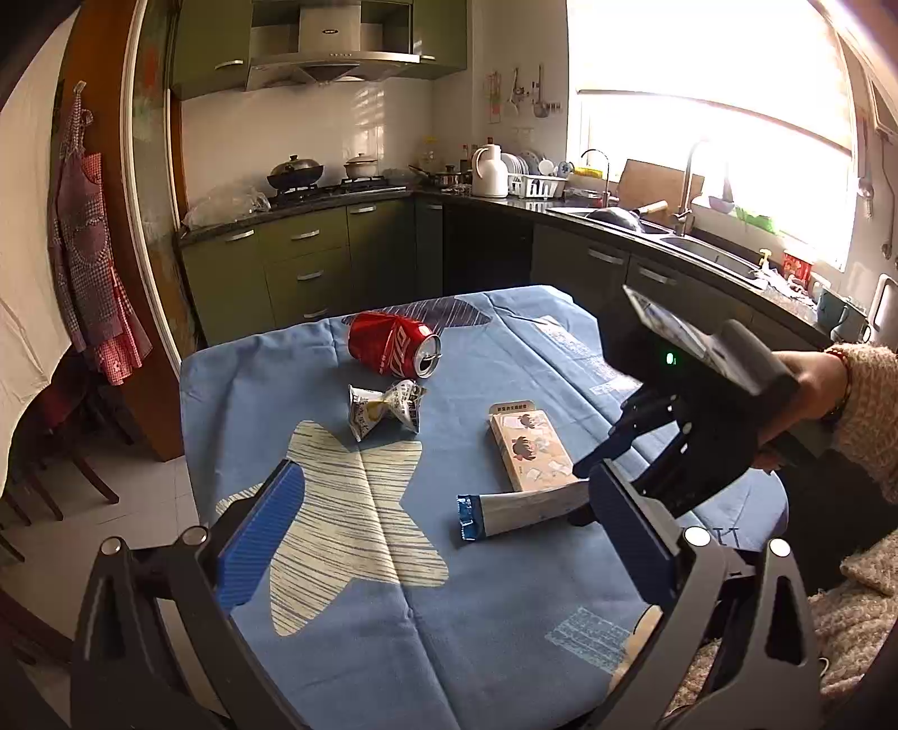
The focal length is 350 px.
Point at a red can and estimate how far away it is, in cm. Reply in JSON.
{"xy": [391, 343], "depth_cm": 40.6}
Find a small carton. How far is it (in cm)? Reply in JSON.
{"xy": [537, 462], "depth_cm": 30.0}
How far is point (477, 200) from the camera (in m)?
1.340
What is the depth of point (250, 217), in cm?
133.6
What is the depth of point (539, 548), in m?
0.243
